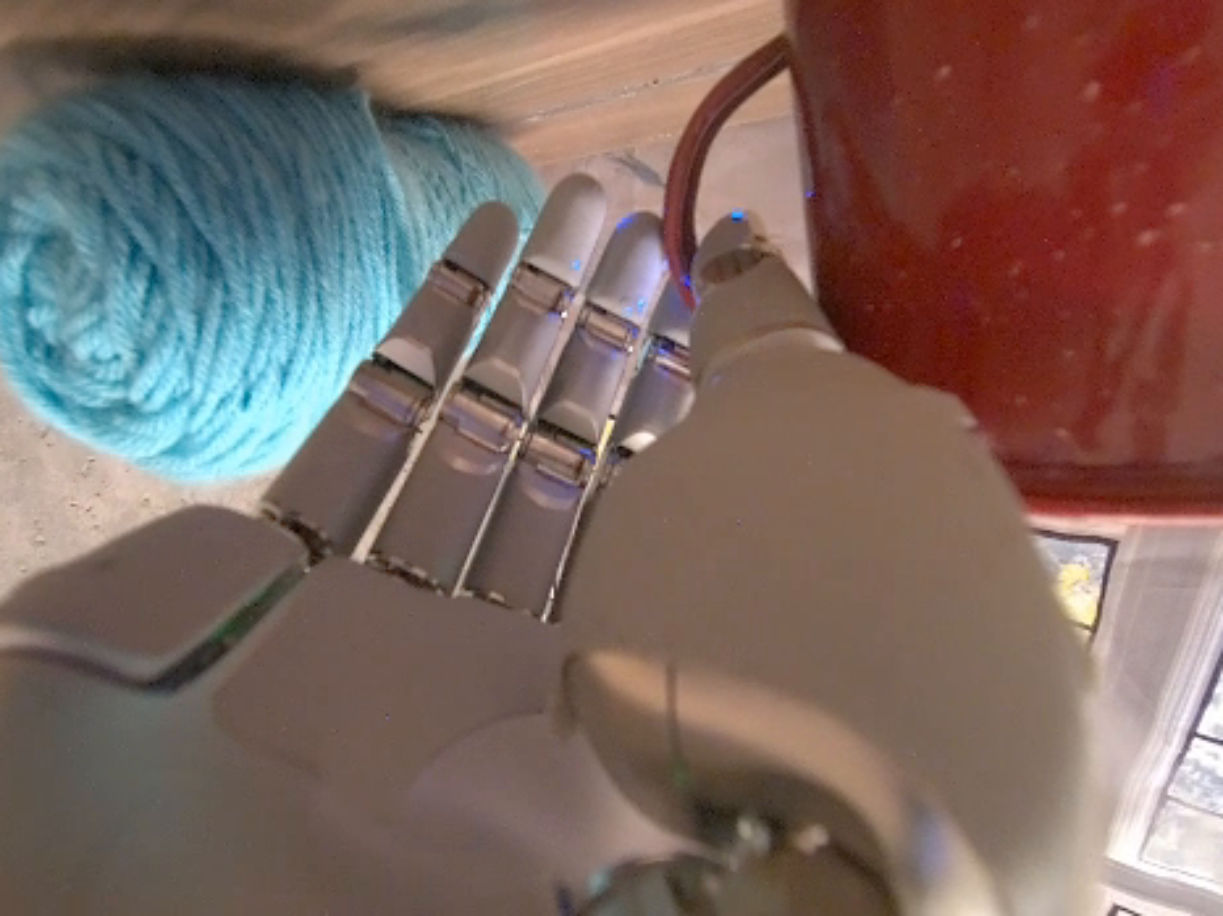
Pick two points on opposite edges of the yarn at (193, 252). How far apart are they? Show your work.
True size ≈ 12.0 cm
Edges: (29, 407), (363, 92)
Size in the image = sqrt((363 - 29)^2 + (407 - 92)^2) = 459 px
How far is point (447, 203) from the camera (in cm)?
21.7
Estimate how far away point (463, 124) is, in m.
0.252
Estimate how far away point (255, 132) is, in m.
0.142
